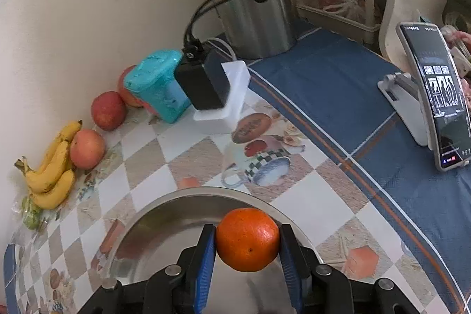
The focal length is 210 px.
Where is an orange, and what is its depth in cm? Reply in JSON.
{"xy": [246, 237], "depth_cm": 10.1}
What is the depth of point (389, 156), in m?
0.189
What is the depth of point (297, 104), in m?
0.251
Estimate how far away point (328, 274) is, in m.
0.071
